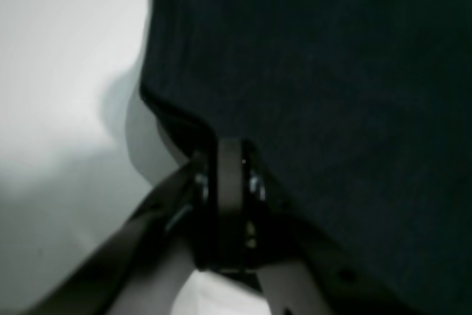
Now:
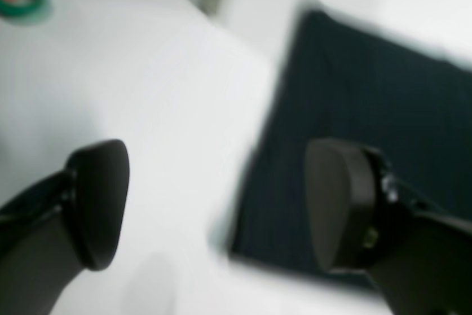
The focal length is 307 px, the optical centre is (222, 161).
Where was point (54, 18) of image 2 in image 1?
out of view
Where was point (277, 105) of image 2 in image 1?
out of view
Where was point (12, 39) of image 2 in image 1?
out of view
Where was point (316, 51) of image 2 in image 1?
out of view
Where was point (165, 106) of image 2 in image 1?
out of view
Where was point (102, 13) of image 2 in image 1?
out of view
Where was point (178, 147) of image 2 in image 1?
out of view
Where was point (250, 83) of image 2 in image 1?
out of view
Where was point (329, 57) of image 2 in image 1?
out of view
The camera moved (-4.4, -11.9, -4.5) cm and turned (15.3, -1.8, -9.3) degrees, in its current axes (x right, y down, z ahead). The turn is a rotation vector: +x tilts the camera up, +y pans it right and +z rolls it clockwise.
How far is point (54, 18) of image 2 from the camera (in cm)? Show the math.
Match in image 1: out of view, so can't triangulate
Depth ≈ 30.3 cm
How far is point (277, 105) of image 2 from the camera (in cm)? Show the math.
Match in image 1: out of view, so can't triangulate
Depth ≈ 30.6 cm
